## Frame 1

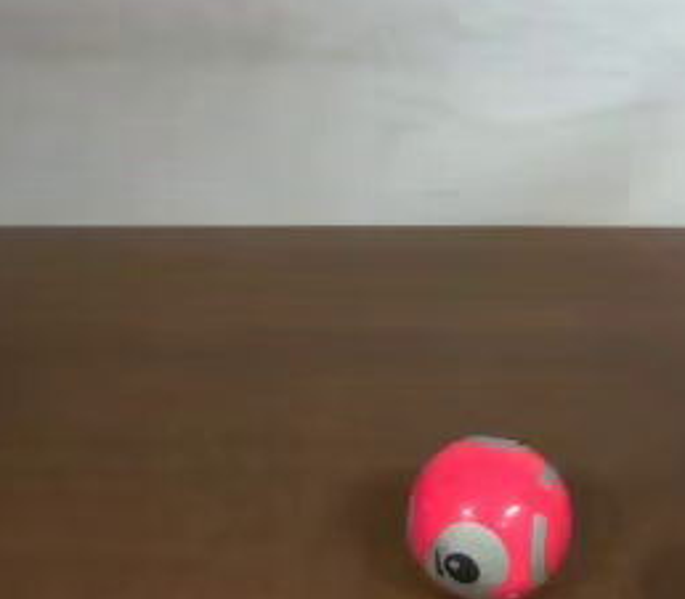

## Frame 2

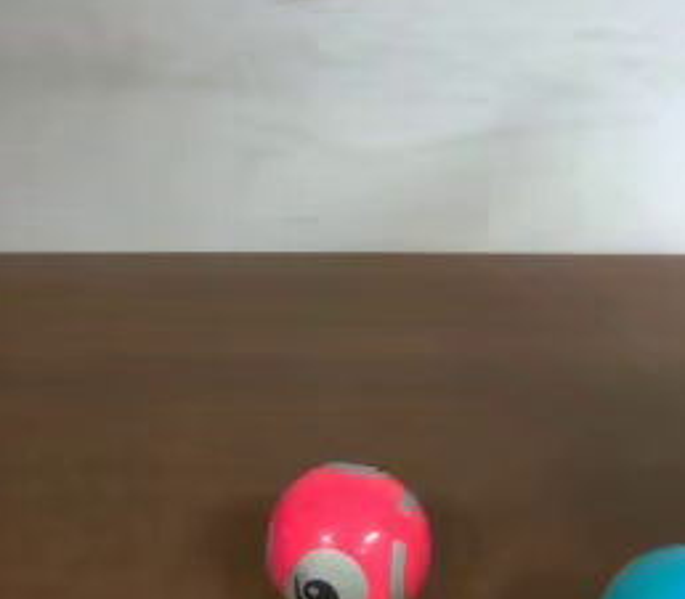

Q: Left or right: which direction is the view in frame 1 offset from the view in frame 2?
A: Left.
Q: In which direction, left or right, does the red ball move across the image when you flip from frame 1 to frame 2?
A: Left.
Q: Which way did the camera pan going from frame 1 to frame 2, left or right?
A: Right.
